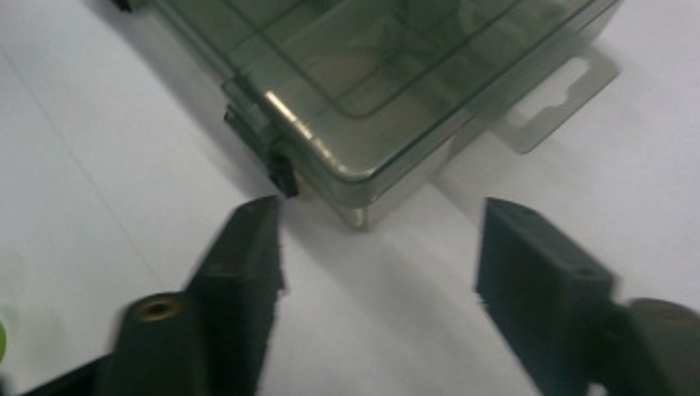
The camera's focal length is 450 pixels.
How far is the box at (x=389, y=58) to the point at (x=629, y=345)? They're about 9 cm apart.
So how far away from us is the box at (x=389, y=58) in this picture? Depth: 12 cm.
Answer this for the image: the point at (x=208, y=275) closer to the camera than the point at (x=395, y=23)? Answer yes or no. Yes.
Which is nearer to the camera, would you say: the point at (x=629, y=345) or the point at (x=317, y=335)? The point at (x=629, y=345) is closer.
